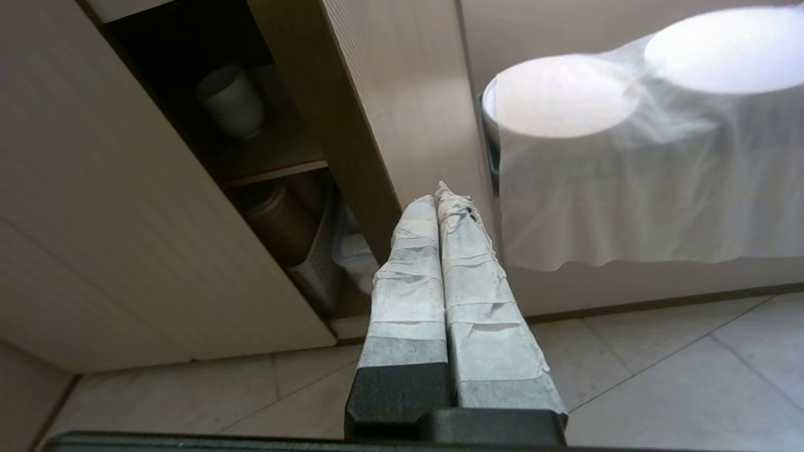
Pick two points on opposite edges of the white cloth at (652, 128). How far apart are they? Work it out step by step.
True size ≈ 41.2 cm
Edges: (648, 36), (659, 260)
Size in the image = √((659 − 648)² + (260 − 36)²) = 224 px
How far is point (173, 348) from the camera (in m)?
1.053
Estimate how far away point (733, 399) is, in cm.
74.6
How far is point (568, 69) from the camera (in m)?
0.723
